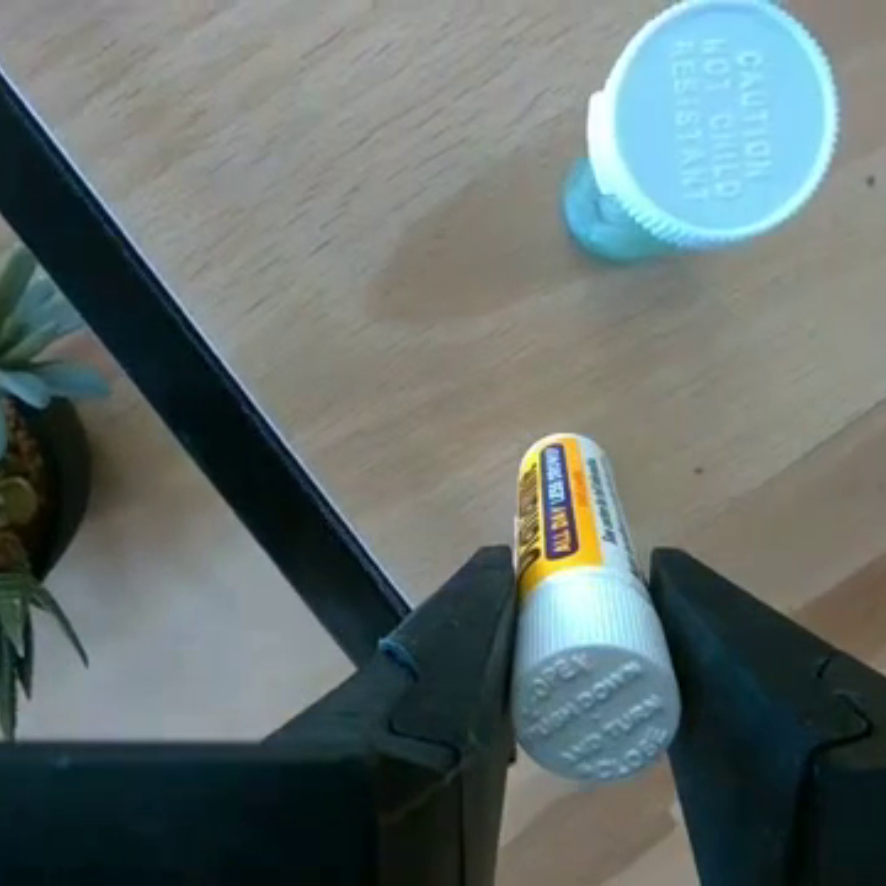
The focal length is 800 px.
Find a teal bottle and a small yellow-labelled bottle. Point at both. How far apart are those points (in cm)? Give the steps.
Teal bottle: pixel (717, 124), depth ≈ 8.6 cm
Small yellow-labelled bottle: pixel (567, 532), depth ≈ 10.6 cm
Offset across the image ≈ 4.9 cm
Depth offset = 10.6 − 8.6 = 2.0 cm
Distance = √(offset across the image² + depth offset²) = √(4.9² + 2.0²) = 5.3 cm
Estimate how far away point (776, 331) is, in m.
0.152
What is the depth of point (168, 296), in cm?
14.6
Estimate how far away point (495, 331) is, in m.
0.150
